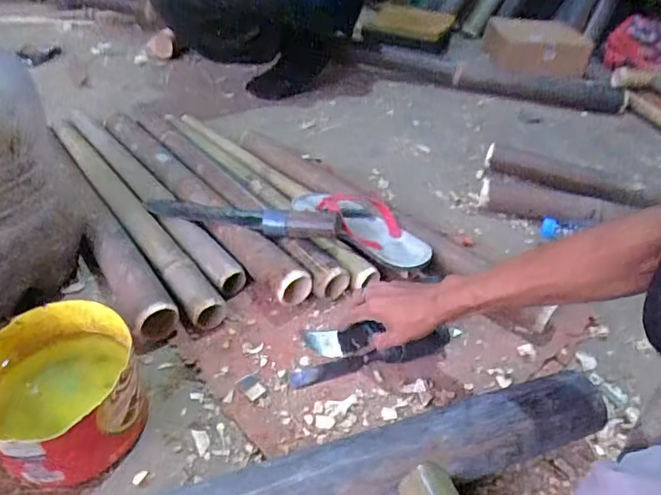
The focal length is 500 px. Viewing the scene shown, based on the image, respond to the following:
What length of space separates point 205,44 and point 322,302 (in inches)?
36.14

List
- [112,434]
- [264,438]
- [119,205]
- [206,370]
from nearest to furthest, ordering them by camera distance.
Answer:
[112,434] → [264,438] → [206,370] → [119,205]

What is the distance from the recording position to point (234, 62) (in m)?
1.251

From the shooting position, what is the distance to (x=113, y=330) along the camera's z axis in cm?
54.3

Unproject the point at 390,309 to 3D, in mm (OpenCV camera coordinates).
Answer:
(67, 68, 557)

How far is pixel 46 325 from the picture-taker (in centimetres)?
53.1

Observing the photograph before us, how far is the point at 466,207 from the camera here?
2.892 ft

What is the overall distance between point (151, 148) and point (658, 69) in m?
1.142

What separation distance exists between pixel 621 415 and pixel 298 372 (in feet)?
1.198

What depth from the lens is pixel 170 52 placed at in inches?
59.68

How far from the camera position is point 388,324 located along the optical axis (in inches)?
22.08

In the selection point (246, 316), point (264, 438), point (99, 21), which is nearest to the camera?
point (264, 438)

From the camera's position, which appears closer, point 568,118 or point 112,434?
point 112,434

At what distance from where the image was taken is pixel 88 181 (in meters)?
0.824

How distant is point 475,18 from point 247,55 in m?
0.585

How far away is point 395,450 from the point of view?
45.0 centimetres

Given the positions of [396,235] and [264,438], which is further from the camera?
[396,235]

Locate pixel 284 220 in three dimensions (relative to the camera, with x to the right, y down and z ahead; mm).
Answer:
(-63, -37, 689)

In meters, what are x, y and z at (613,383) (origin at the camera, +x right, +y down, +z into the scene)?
(0.341, 0.163, 0.607)

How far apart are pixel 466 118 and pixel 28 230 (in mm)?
852

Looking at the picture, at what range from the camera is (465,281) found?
512 millimetres

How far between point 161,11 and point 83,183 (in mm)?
935

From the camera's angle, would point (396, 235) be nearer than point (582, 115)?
Yes
